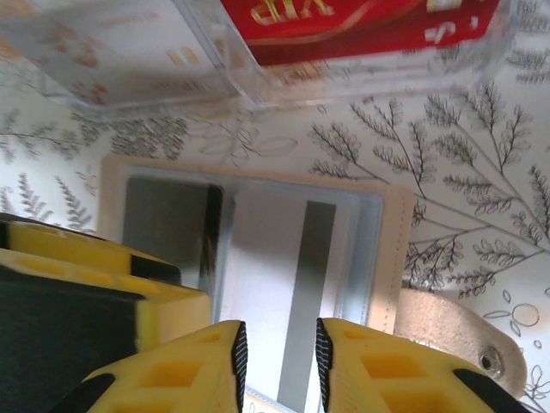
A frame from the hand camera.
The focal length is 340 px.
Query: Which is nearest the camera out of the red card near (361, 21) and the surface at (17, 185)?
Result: The red card near (361, 21)
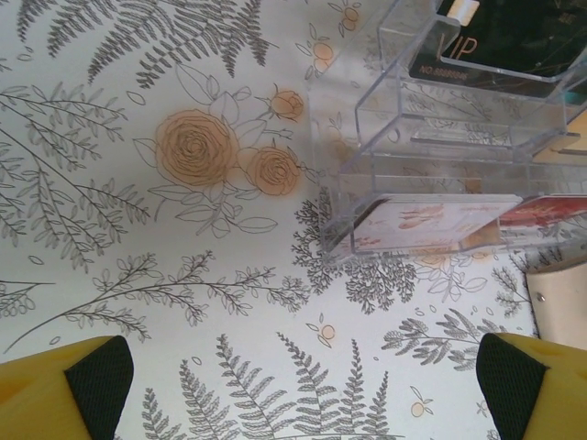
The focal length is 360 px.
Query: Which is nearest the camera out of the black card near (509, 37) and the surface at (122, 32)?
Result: The black card near (509, 37)
